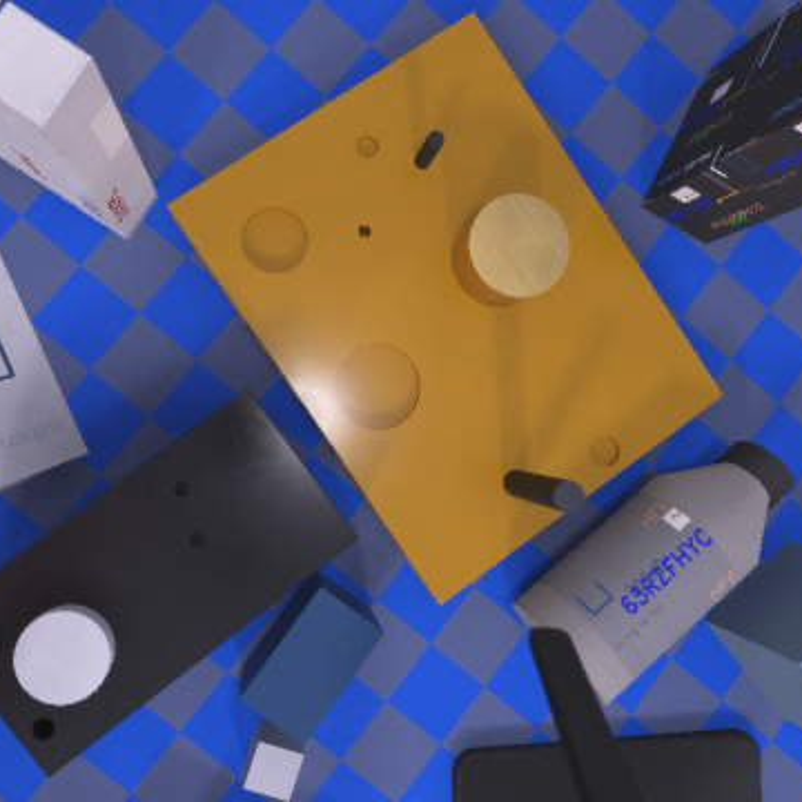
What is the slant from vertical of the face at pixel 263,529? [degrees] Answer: 90
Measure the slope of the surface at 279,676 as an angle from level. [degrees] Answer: 0
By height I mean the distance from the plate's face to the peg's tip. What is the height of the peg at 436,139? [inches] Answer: 1.0
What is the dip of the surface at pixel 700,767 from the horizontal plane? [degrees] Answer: 0
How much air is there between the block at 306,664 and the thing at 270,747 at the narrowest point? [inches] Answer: 0.4
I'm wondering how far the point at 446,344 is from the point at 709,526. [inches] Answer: 5.3
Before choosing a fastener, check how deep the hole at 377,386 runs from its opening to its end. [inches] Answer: 0.2
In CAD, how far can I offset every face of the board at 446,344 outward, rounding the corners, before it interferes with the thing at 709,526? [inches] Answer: 0.4
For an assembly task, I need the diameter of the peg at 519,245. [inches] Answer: 1.7
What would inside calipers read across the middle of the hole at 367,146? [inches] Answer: 0.4
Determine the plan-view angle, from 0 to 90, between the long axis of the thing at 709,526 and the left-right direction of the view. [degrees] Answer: 40
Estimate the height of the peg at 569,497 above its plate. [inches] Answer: 2.1
